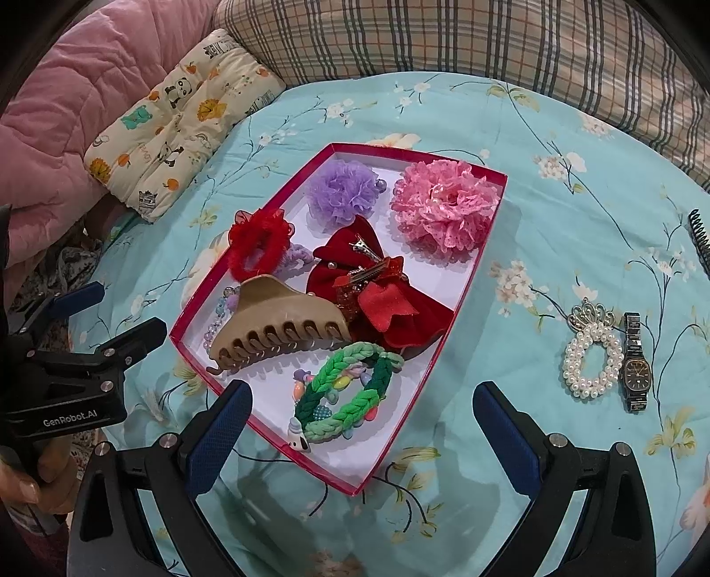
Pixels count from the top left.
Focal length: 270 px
* **the spot at pixel (234, 231) camera range (centimetres):** 20.0
* **distance camera to the spot at pixel (561, 222) (centimetres):** 21.1
* **true distance the spot at pixel (178, 260) to the spot at pixel (561, 222) (centimetres):** 45.3
* **nearer item, the spot at pixel (178, 260) vs the spot at pixel (452, 367):** spot at pixel (452, 367)
* **depth order the spot at pixel (284, 443) vs the spot at pixel (176, 377) - farther:** spot at pixel (176, 377)
